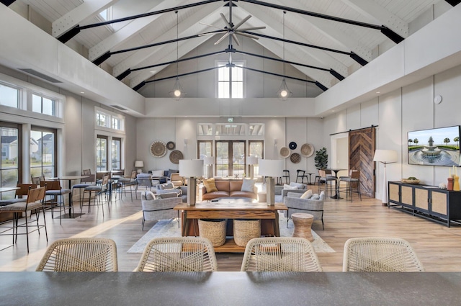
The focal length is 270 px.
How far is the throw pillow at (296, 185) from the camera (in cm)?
668.0
